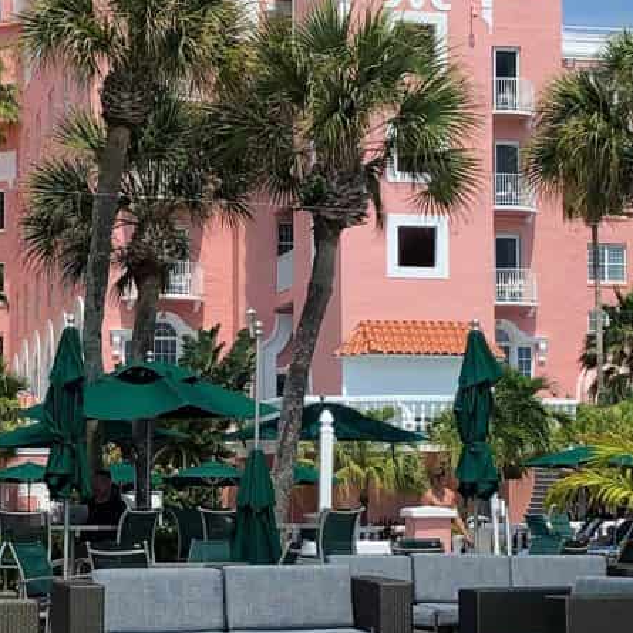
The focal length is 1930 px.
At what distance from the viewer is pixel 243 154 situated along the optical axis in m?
22.9

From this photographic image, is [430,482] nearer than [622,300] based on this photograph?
Yes

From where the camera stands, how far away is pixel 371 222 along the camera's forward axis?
39815 mm

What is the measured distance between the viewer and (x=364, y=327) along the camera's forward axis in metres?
39.5

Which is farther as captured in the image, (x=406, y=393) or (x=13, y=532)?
(x=406, y=393)

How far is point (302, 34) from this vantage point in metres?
22.2

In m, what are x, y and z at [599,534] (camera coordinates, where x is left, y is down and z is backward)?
(-4.42, 3.39, -30.42)

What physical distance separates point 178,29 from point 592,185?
221 inches

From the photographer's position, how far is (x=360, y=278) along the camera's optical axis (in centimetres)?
3984

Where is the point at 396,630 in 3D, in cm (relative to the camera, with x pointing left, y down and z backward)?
(-42, 166, -1032)

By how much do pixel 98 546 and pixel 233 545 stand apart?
127 cm

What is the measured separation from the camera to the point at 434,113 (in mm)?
22193

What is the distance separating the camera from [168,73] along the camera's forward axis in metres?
21.8

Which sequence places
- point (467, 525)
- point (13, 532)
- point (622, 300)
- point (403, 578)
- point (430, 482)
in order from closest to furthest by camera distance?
point (403, 578) → point (13, 532) → point (467, 525) → point (430, 482) → point (622, 300)

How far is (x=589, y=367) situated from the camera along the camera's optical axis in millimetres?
45712

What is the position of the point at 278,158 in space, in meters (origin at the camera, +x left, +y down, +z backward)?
(0.46, -1.89, -22.96)

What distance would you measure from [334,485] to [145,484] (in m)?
14.4

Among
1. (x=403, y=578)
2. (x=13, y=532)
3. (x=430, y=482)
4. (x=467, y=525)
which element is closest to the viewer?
(x=403, y=578)

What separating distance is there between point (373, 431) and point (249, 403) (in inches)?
113

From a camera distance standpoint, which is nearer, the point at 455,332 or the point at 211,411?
the point at 211,411

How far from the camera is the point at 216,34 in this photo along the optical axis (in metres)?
21.8

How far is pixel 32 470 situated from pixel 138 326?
11.5ft

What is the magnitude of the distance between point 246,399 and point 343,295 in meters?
18.8
